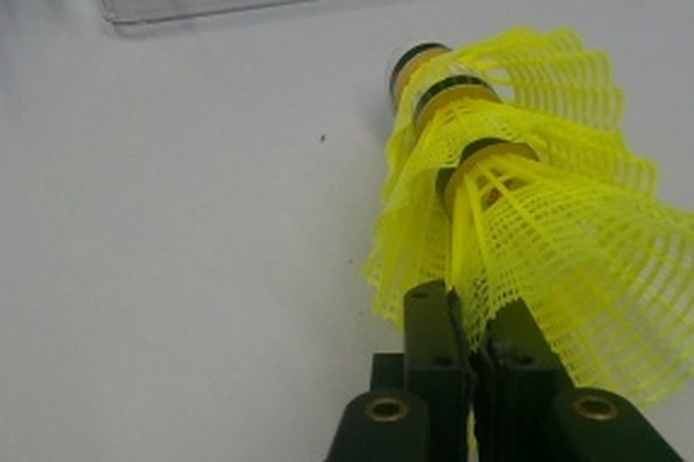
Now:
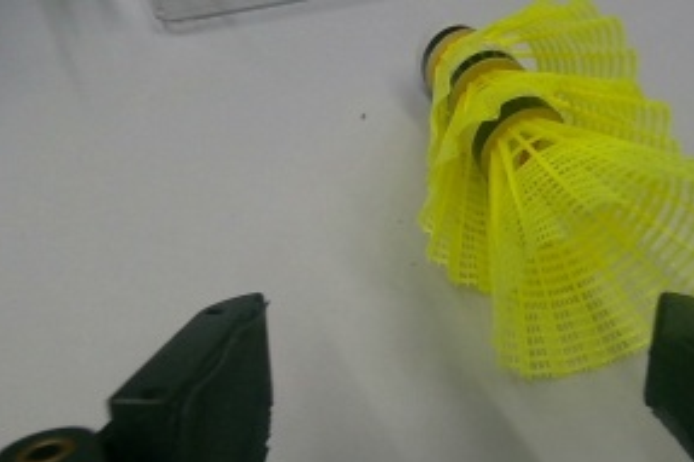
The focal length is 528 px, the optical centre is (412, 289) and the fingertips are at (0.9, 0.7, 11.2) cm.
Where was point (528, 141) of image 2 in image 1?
[499, 179]
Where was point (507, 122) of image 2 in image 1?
[477, 156]
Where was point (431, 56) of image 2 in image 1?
[401, 74]
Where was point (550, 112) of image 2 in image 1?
[525, 149]
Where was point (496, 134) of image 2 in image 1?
[464, 168]
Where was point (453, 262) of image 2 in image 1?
[403, 315]
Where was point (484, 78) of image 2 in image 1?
[455, 106]
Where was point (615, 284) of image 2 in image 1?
[589, 346]
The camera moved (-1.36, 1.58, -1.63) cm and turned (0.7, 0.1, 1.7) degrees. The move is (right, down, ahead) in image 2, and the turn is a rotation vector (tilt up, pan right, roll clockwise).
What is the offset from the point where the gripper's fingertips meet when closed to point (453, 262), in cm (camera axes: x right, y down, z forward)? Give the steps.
In image 1: (403, 315)
Lens distortion: small
Without the rotation = (403, 315) rotated by (-0.7, -0.1, -1.7) degrees = (403, 322)
Shift in y = 322 - 262 = 60 px
Pixels from centre = 322 - 289 = 33 px
Depth = (focal length * move down - pixels from centre * move ahead) / shift = (528 * 1.58 - 33 * (-1.63)) / 60 = (834.24 - (-53.79)) / 60 = 888.03 / 60 = 14.8 cm
Right of the camera = (x - centre x) * depth / focal length = (453 - 412) * 14.8 / 528 = 1.1 cm
Down from the camera = (y - centre y) * depth / focal length = (262 - 289) * 14.8 / 528 = -0.8 cm
Offset = (right, down, depth) - fingertips = (1.1, -0.8, 14.8) - (0.9, 0.7, 11.2) = (0.2, -1.5, 3.6) cm
Between the fingers? no
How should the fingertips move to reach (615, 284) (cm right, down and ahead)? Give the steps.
In image 1: (589, 346)
Lens distortion: small
Without the rotation = (589, 346) rotated by (-0.7, -0.1, -1.7) degrees = (590, 347)
Shift in y = 347 - 284 = 63 px
Pixels from centre = 347 - 289 = 58 px
Depth = (focal length * move down - pixels from centre * move ahead) / shift = (528 * 1.58 - 58 * (-1.63)) / 63 = (834.24 - (-94.54)) / 63 = 928.78 / 63 = 14.7 cm
Right of the camera = (x - centre x) * depth / focal length = (615 - 412) * 14.7 / 528 = 5.7 cm
Down from the camera = (y - centre y) * depth / focal length = (284 - 289) * 14.7 / 528 = -0.1 cm
Offset = (right, down, depth) - fingertips = (5.7, -0.1, 14.7) - (0.9, 0.7, 11.2) = (4.8, -0.8, 3.5) cm
Between the fingers? no
